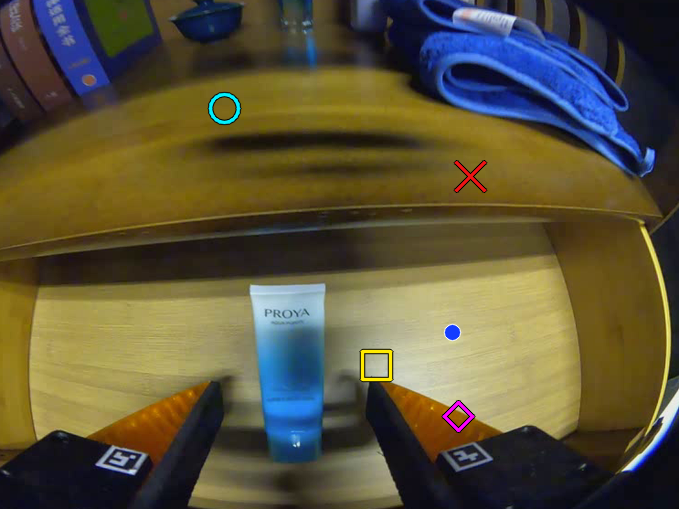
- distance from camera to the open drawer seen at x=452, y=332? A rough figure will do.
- About 8 inches.
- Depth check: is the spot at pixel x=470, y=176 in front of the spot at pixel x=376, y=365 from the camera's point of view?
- yes
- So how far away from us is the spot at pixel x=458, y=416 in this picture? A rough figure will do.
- About 4 inches from the camera.
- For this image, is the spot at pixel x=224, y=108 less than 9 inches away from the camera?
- yes
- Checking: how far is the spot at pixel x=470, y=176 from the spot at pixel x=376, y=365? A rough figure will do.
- ~6 inches
